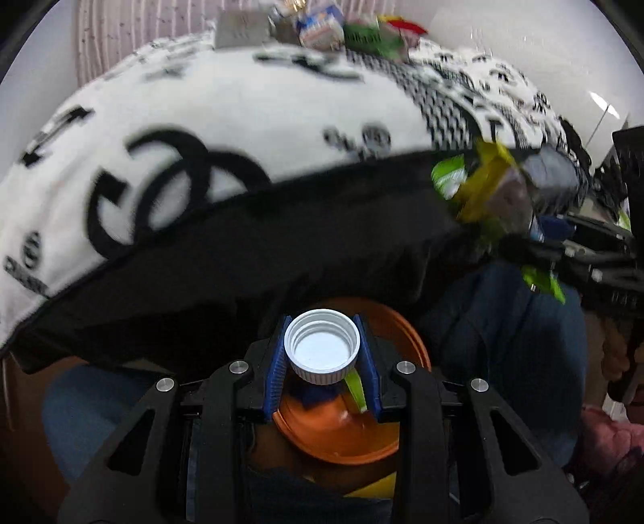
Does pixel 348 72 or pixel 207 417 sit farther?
pixel 348 72

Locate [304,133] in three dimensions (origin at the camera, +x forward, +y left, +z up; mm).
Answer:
(147, 13, 84)

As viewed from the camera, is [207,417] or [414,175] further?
[414,175]

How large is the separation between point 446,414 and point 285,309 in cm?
28.3

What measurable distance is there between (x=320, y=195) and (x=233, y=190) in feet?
0.196

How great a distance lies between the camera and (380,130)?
0.557ft

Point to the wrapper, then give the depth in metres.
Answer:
(484, 188), 0.104 metres

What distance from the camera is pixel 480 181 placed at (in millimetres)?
105

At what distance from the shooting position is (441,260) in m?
0.454

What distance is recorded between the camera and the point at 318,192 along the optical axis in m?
0.161

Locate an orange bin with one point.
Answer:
(341, 435)

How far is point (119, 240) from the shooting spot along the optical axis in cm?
10.5

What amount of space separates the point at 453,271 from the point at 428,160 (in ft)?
1.121

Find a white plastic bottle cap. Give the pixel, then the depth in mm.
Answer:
(323, 346), 102 mm

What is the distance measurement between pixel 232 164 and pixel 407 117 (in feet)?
0.504

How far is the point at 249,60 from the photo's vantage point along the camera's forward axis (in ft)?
0.540

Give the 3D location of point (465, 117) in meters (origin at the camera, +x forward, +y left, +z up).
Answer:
(0.214, -0.162, 0.164)

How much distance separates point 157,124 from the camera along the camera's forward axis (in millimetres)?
113

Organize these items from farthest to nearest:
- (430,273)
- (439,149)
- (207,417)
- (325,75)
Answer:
1. (430,273)
2. (439,149)
3. (325,75)
4. (207,417)

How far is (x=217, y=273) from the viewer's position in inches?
8.09
